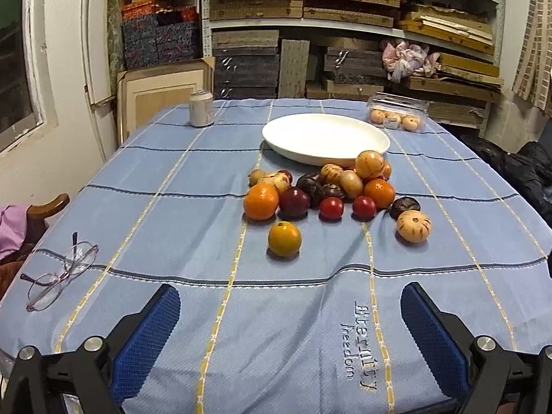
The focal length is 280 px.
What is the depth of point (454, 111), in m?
1.464
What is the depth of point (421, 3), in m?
1.292
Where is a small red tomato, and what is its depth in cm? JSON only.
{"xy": [330, 207], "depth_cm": 35.8}
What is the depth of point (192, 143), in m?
0.571
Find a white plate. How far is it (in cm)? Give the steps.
Pixel: (308, 138)
Edges: (263, 137), (389, 142)
Apparent size = √((389 - 263)² + (142 - 137)²) = 126 px
Actual size ≈ 25.5 cm
Depth = focal length · actual size / apparent size = 280 · 25.5 / 126 = 56.7 cm
